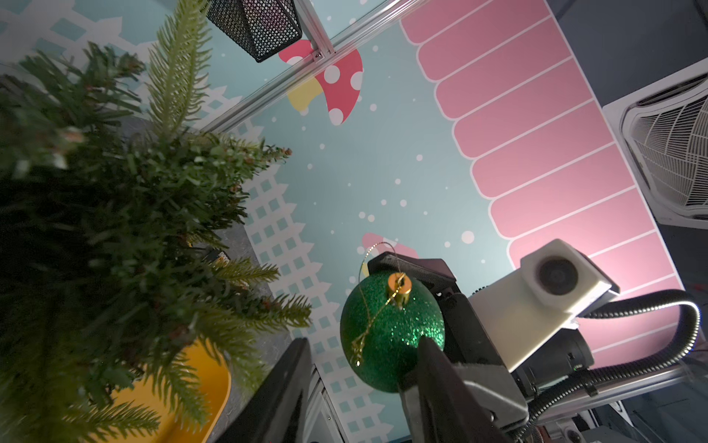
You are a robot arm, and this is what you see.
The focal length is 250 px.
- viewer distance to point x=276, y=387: 7 cm
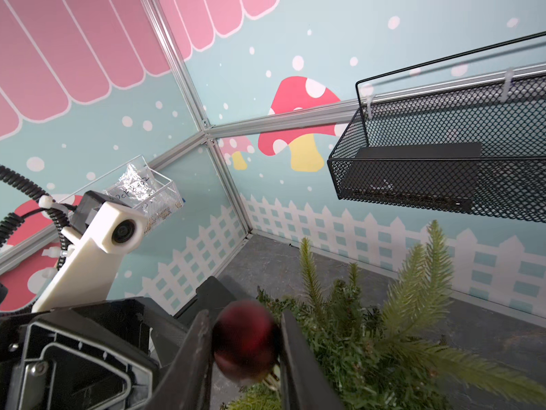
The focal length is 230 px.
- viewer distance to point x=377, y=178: 35 cm
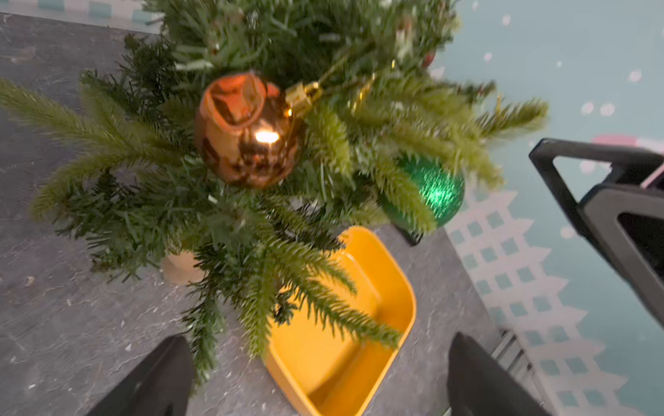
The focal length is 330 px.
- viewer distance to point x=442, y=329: 64 cm
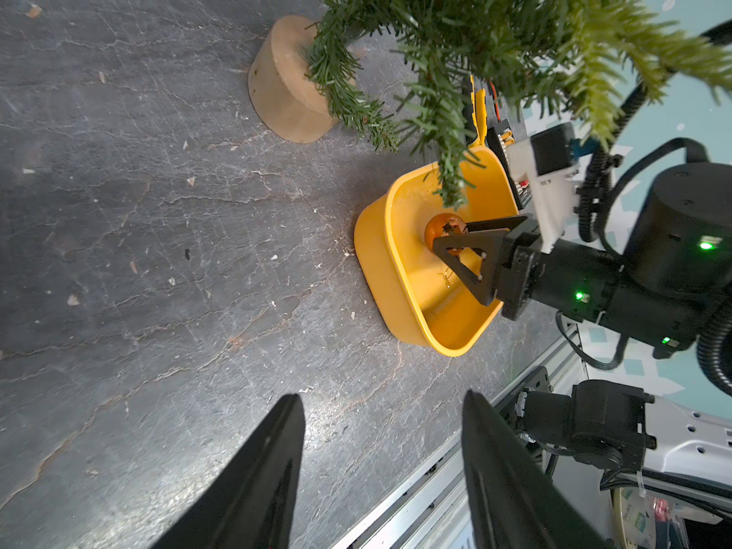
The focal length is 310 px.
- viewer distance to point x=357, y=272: 31 cm
